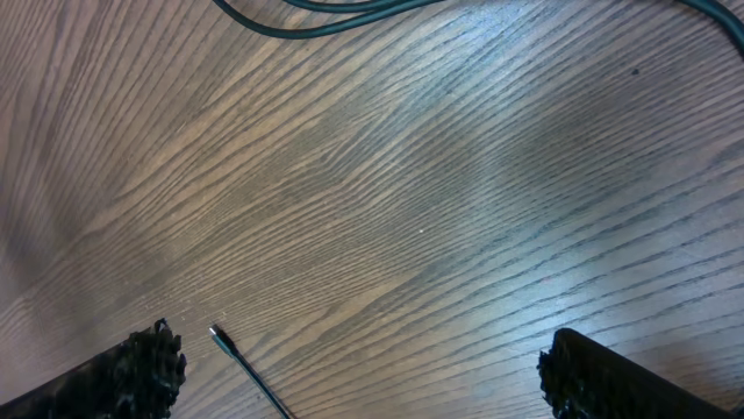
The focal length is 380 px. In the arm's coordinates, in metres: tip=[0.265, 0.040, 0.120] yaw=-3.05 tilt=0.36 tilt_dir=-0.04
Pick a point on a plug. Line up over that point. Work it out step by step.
Plug: pixel (216, 334)
Going straight down, the gripper lands at: (451, 189)
Error right in the picture ≈ -0.187 m
Error up in the picture ≈ -0.157 m
Picture right, in the arm's axes = (cos(yaw), sin(yaw)) = (cos(-3.05), sin(-3.05)) = (-0.996, -0.091)
Picture up, in the arm's axes = (-sin(yaw), cos(yaw)) = (0.091, -0.996)
Move = error right × picture right + error up × picture up = -0.187 × (-0.996, -0.091) + (-0.157) × (0.091, -0.996) = (0.172, 0.173) m
Target = tip + move = (0.265, 0.040) + (0.172, 0.173) = (0.437, 0.213) m
Distance to move = √(0.172² + 0.173²) = 0.244 m
Already lined up (within 0.02 m)? 0.244 ≥ 0.02, so no
